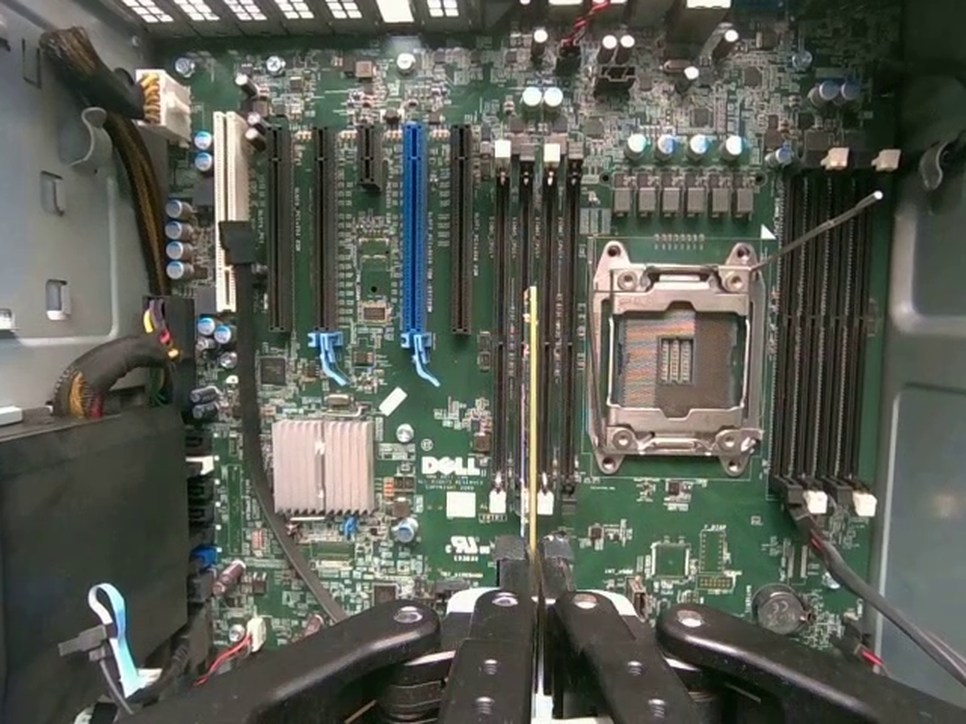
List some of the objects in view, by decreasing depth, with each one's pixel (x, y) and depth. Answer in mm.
silver heatsink: [320, 466], 269 mm
black memory slot: [501, 409], 267 mm
silver capacitor: [177, 210], 263 mm
black memory slot: [325, 208], 263 mm
black expansion slot: [568, 293], 263 mm
black memory slot: [279, 207], 263 mm
black memory slot: [548, 254], 263 mm
black memory slot: [784, 397], 261 mm
black memory slot: [461, 192], 261 mm
black expansion slot: [369, 148], 259 mm
blue plastic clip: [326, 343], 259 mm
blue expansion slot: [415, 340], 257 mm
black cable: [245, 276], 257 mm
white expansion slot: [231, 156], 255 mm
black memory slot: [861, 320], 255 mm
green computer motherboard: [533, 171], 254 mm
black cable: [829, 558], 233 mm

